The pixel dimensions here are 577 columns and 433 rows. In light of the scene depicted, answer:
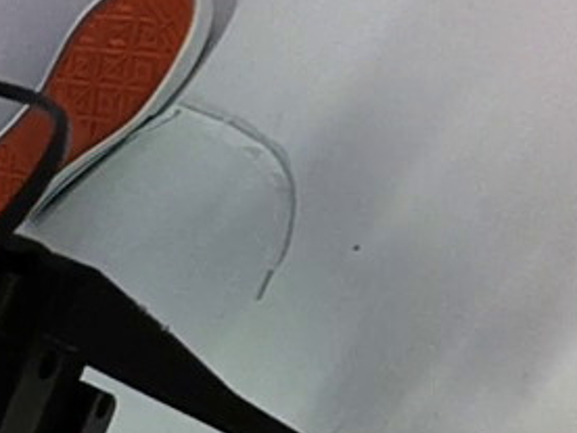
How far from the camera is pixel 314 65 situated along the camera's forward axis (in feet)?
1.381

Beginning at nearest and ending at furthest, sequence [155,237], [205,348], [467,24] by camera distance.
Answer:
[467,24], [205,348], [155,237]

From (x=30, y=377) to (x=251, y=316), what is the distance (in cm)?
20.7

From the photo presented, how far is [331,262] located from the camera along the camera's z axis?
350 millimetres

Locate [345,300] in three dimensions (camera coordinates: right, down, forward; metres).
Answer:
(0.027, 0.039, 0.334)

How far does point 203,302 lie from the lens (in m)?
0.399

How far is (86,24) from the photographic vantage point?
50.2 cm

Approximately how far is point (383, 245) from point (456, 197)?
0.042 meters

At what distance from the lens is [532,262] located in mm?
280

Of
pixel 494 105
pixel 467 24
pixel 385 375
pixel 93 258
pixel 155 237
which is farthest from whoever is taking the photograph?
pixel 93 258

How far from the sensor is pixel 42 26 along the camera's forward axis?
22.14 inches

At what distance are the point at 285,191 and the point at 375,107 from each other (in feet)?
0.217

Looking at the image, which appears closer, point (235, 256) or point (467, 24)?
point (467, 24)

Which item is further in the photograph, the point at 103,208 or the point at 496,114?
the point at 103,208

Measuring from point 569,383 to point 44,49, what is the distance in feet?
1.606

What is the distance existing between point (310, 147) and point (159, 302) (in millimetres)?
128

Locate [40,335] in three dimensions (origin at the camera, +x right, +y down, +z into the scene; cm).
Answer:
(-6.1, 2.9, 16.9)

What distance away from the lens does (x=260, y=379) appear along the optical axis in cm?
34.8

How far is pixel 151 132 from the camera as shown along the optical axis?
0.507 m

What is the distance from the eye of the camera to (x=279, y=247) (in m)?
0.377

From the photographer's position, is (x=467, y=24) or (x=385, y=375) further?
(x=467, y=24)

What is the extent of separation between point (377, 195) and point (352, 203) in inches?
0.57

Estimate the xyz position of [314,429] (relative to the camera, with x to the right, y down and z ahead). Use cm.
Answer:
(1.2, 9.5, 31.4)
